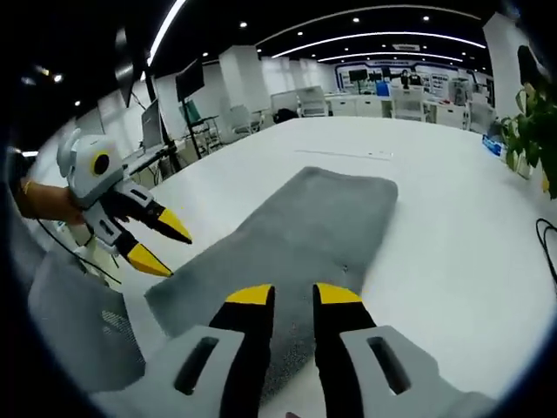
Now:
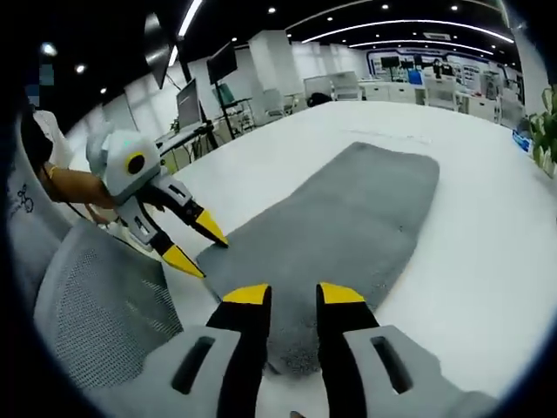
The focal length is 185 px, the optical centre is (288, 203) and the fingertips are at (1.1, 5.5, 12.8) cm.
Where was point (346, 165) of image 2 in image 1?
[294, 194]
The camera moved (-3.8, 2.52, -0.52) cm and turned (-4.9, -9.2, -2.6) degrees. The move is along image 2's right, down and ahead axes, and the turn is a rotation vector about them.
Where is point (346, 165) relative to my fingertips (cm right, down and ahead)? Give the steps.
Same point in image 1: (294, 194)
Lens distortion: too large to triangulate
Depth ≈ 31.0 cm
Right of the camera ≈ 10.3 cm
Down from the camera ≈ -6.8 cm
From the fingertips = (right, down, depth) − fingertips = (10.3, -6.8, 31.0) − (1.1, 5.5, 12.8) = (9.2, -12.3, 18.2) cm
Between the fingers? no
